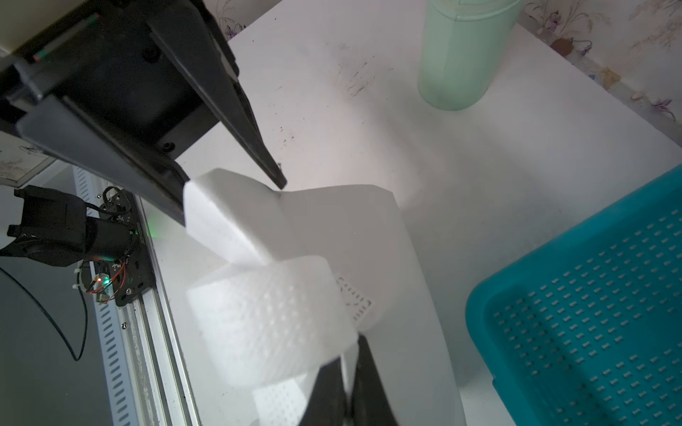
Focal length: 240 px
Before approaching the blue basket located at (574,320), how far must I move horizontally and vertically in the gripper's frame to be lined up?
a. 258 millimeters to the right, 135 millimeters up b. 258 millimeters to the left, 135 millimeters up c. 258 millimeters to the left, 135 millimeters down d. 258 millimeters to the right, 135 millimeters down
d.
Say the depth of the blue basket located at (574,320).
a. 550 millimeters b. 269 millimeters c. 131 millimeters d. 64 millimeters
b.
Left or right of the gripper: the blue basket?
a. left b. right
b.
